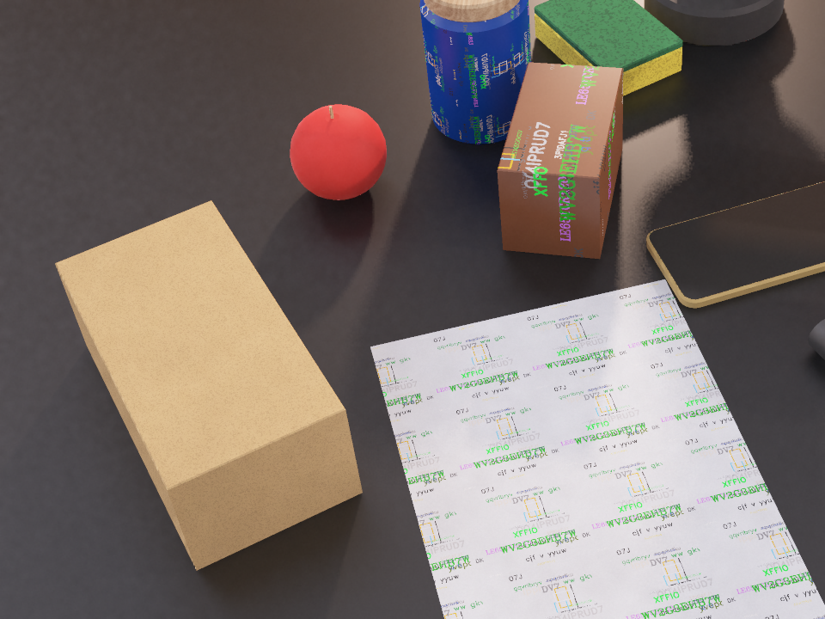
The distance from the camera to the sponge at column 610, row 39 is 1.159 m.
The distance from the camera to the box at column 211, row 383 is 0.878 m.
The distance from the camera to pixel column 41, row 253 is 1.096 m.
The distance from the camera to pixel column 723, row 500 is 0.883 m.
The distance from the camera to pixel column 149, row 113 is 1.201 m.
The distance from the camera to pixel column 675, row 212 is 1.059 m.
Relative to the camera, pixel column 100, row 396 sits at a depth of 0.991 m.
